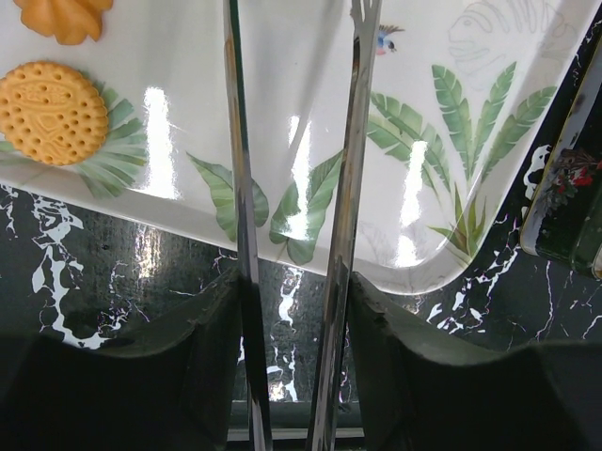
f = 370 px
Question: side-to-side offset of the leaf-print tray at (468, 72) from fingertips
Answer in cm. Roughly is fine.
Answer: 10 right

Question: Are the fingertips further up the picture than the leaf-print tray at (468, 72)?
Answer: no

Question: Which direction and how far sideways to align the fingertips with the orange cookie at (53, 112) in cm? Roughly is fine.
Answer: 11 left

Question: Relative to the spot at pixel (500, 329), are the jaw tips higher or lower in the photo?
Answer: higher

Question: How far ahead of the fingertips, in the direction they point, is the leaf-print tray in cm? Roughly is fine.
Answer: 12

